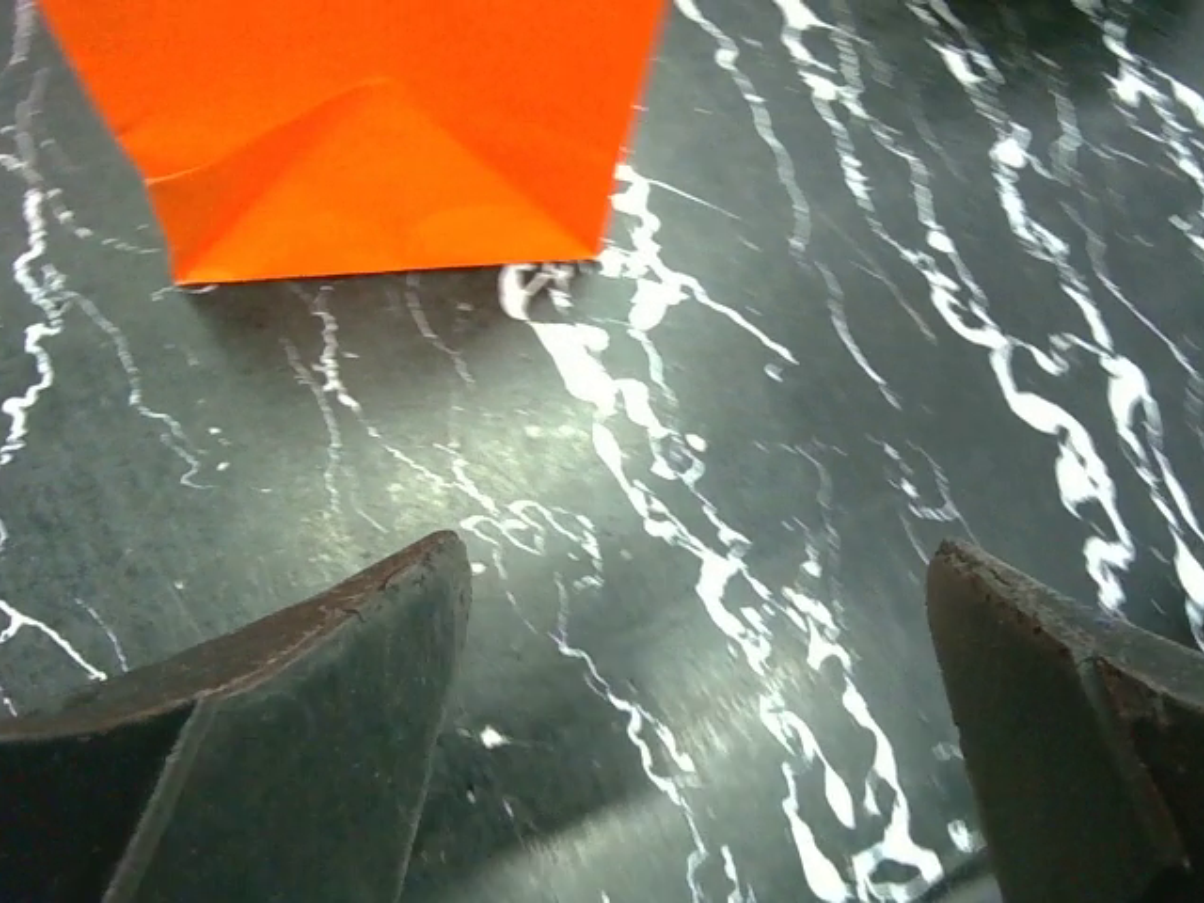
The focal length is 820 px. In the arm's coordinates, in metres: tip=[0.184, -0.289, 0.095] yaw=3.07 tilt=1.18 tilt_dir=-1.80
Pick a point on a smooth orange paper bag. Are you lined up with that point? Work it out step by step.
Smooth orange paper bag: at (362, 136)
Where the gripper would land, going straight down: (597, 598)
Error right in the picture ~ -0.069 m
Error up in the picture ~ 0.098 m
Picture right, in the arm's axes = (cos(yaw), sin(yaw)) = (cos(3.07), sin(3.07)) = (-0.997, 0.072)
Picture up, in the arm's axes = (-sin(yaw), cos(yaw)) = (-0.072, -0.997)
Move = error right * picture right + error up * picture up = -0.069 * (-0.997, 0.072) + 0.098 * (-0.072, -0.997) = (0.062, -0.103) m
Target = tip + move = (0.184, -0.289) + (0.062, -0.103) = (0.246, -0.392) m
Distance to move = sqrt(0.062**2 + (-0.103)**2) = 0.120 m
Lined up (within 0.02 m)? 0.120 >= 0.02, so no
